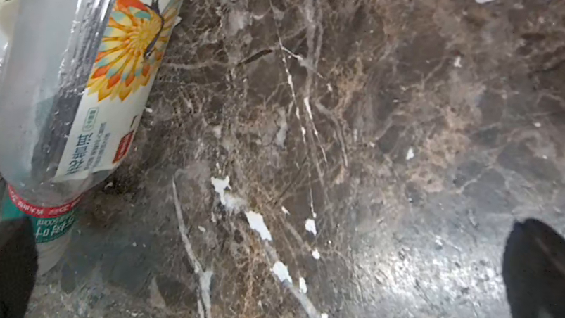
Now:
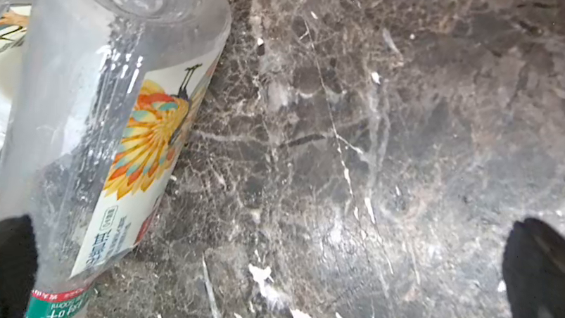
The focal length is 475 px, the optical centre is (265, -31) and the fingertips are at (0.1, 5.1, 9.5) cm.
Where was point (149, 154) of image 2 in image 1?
[126, 60]
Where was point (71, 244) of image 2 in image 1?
[57, 140]
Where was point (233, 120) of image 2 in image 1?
[200, 49]
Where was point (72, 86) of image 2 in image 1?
out of view
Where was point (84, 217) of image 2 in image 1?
[69, 115]
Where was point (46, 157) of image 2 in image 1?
[36, 69]
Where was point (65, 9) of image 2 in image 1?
out of view
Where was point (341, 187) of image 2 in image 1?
[286, 92]
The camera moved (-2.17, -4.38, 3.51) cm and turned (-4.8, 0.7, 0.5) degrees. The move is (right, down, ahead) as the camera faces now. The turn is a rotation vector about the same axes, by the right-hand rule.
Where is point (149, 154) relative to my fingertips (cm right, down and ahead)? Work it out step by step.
In image 1: (126, 60)
Lens distortion: small
With the camera's turn undone = (126, 60) rotated by (4.8, -0.7, -0.5) degrees = (122, 21)
Disparity in y = 21 − 154 = -133 px
Pixels from centre = 21 − (-31) = 52 px
Depth = (focal length × move down − pixels from centre × move ahead) ÷ disparity = (475 × (-4.38) − 52 × 3.51) ÷ (-133) = (-2080.5 − 182.52) ÷ (-133) = -2263.02 ÷ (-133) = 17.0 cm
Right of the camera ≈ -4.2 cm
Down from the camera ≈ 6.2 cm
From the fingertips = (right, down, depth) − fingertips = (-4.2, 6.2, 17.0) − (0.1, 5.1, 9.5) = (-4.3, 1.1, 7.5) cm
Between the fingers? no
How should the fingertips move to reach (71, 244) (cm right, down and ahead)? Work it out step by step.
In image 1: (57, 140)
Lens distortion: small
With the camera's turn undone = (57, 140) rotated by (4.8, -0.7, -0.5) degrees = (57, 99)
Disparity in y = 99 − 244 = -145 px
Pixels from centre = 99 − (-31) = 130 px
Depth = (focal length × move down − pixels from centre × move ahead) ÷ disparity = (475 × (-4.38) − 130 × 3.51) ÷ (-145) = (-2080.5 − 456.3) ÷ (-145) = -2536.8 ÷ (-145) = 17.5 cm
Right of the camera ≈ -7.2 cm
Down from the camera ≈ 9.5 cm
From the fingertips = (right, down, depth) − fingertips = (-7.2, 9.5, 17.5) − (0.1, 5.1, 9.5) = (-7.3, 4.4, 8.0) cm
Between the fingers? no
